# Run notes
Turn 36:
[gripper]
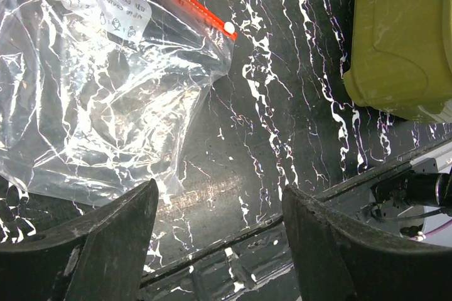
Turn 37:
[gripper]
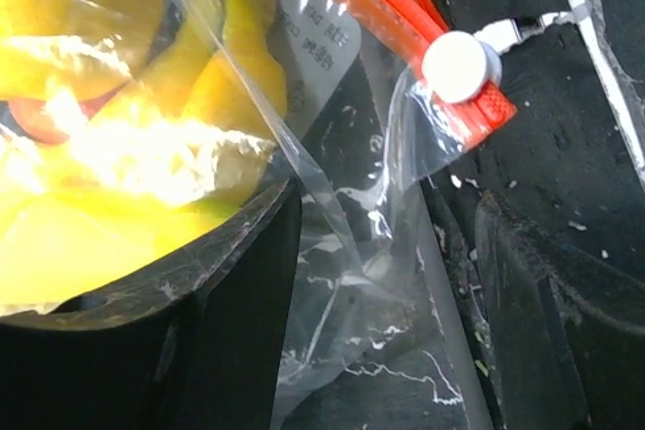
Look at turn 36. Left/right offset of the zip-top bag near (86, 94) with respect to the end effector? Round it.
left by 0.14 m
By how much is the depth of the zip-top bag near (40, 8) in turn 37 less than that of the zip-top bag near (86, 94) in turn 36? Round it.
0.11 m
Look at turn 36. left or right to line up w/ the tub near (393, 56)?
right
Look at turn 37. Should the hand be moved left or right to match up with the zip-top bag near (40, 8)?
left
